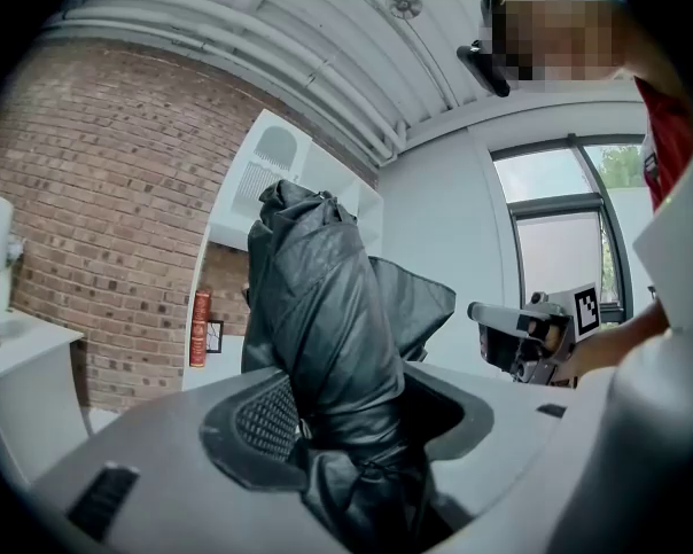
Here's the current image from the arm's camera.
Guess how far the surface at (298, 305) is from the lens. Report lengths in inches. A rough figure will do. 4
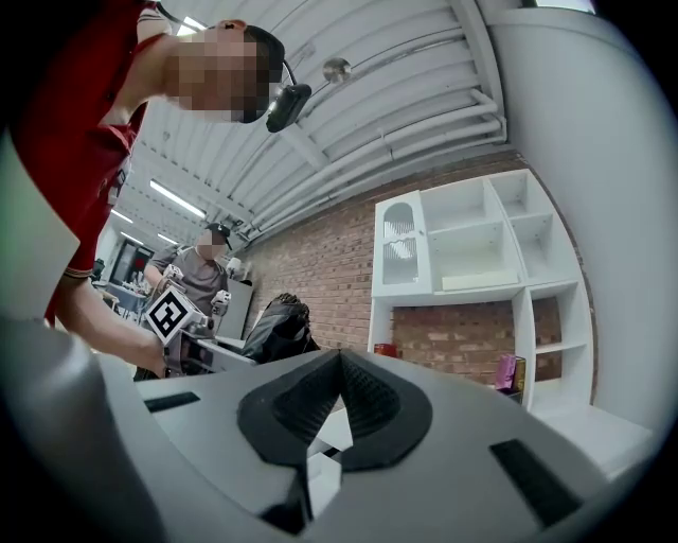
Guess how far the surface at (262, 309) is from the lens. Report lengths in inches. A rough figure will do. 82
